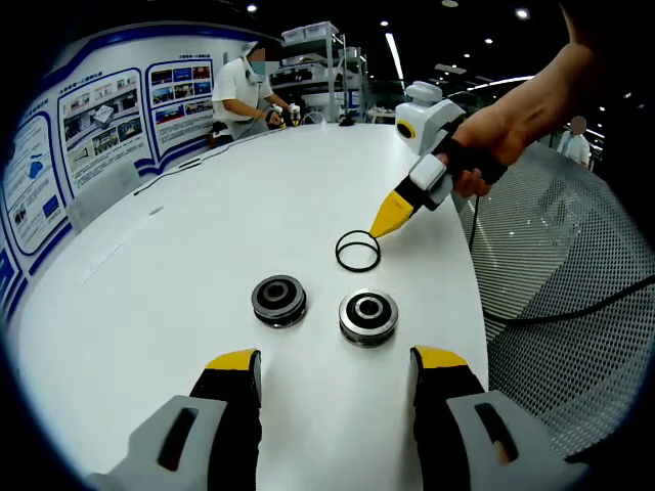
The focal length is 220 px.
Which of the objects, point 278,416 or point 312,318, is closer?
point 278,416

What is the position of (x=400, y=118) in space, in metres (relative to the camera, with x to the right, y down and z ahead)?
(0.079, -0.154, 0.209)

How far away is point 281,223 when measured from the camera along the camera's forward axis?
0.28 meters

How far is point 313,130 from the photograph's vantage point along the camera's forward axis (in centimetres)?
116.6

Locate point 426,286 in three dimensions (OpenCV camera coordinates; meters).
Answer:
(0.084, 0.032, 0.180)

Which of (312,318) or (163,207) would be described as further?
(163,207)

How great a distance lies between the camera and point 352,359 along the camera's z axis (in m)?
0.13

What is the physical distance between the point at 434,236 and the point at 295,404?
0.23 metres

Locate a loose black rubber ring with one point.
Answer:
(357, 252)

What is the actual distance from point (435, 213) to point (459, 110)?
0.494ft

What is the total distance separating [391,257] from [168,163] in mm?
2531

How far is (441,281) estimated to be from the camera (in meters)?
0.18

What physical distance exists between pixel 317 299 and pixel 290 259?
62 millimetres

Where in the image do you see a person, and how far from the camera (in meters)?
(246, 87), 1.118 meters

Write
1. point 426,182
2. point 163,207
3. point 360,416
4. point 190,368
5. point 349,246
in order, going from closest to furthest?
point 360,416
point 190,368
point 426,182
point 349,246
point 163,207

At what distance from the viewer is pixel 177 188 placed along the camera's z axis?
49.9cm

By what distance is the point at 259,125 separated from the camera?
143.5 cm

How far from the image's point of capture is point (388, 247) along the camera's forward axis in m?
0.23

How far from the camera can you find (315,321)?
160mm
